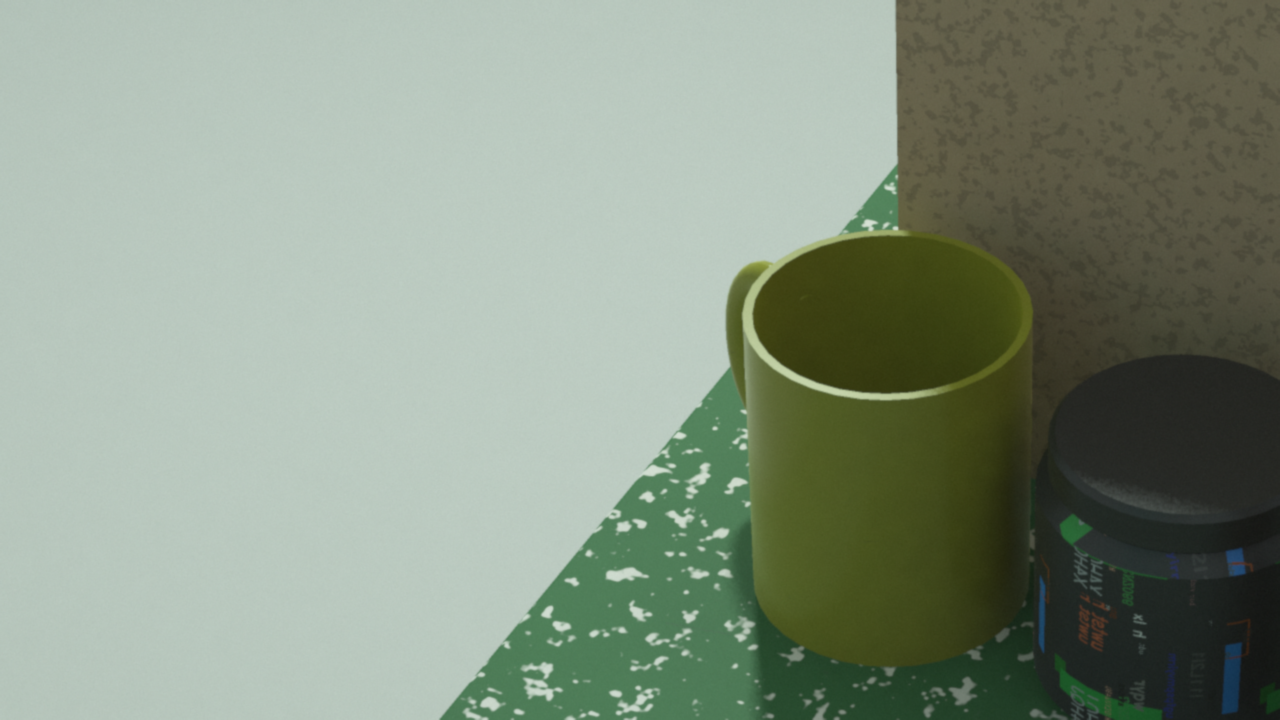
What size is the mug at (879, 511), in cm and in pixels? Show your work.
Physical size ≈ 13.8 cm
Edges: (879, 230), (879, 665)
Apparent size = 665 − 230 = 435 px
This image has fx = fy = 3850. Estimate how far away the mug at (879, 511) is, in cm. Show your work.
Depth = focal length × physical size ÷ apparent size = 3850 × 13.8 ÷ 435 = 122.1 cm
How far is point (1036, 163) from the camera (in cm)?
121.7
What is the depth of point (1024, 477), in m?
1.21
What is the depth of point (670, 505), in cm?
129.0
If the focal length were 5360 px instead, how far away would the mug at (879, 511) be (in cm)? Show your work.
Depth = focal length × physical size ÷ apparent size = 5360 × 13.8 ÷ 435 = 170.0 cm
